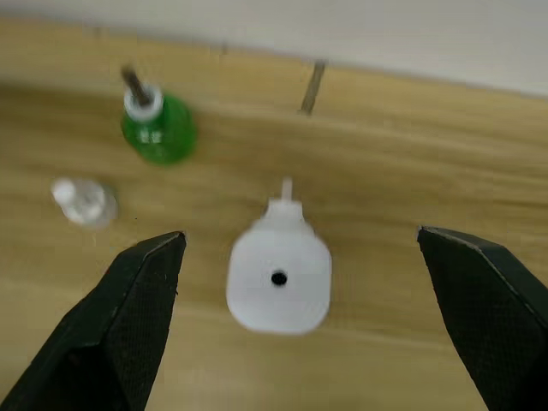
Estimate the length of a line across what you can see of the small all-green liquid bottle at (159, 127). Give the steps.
Actual size ≈ 4.9 cm
Edges: (124, 105), (192, 147)
Apparent size = √((192 − 124)² + (147 − 105)²) = 80 px
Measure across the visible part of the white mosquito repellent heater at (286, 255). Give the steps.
Actual size ≈ 5.3 cm
Edges: (232, 252), (331, 259)
Apparent size = √((331 − 232)² + (259 − 252)²) = 99 px
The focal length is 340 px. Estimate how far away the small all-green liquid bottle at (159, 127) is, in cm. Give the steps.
Distance from the camera = focal length × actual size ÷ apparent size = 340 × 4.9 ÷ 80 = 20.8 cm
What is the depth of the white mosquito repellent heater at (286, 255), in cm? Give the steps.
Distance from the camera = focal length × actual size ÷ apparent size = 340 × 5.3 ÷ 99 = 18.2 cm
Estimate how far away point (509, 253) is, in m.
0.072
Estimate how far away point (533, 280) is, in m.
0.065
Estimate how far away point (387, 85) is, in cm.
26.0
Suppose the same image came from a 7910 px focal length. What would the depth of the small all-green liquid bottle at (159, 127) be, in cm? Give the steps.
Distance from the camera = focal length × actual size ÷ apparent size = 7910 × 4.9 ÷ 80 = 484.5 cm
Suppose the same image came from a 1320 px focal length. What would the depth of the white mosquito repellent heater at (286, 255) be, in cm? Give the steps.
Distance from the camera = focal length × actual size ÷ apparent size = 1320 × 5.3 ÷ 99 = 70.7 cm
